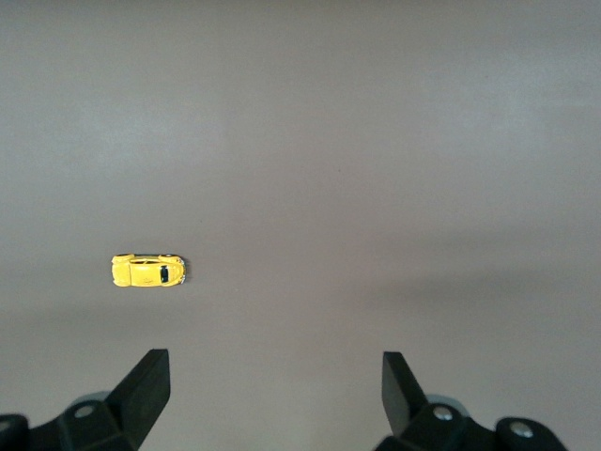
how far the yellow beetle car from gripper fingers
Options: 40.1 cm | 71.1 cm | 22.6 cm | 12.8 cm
40.1 cm
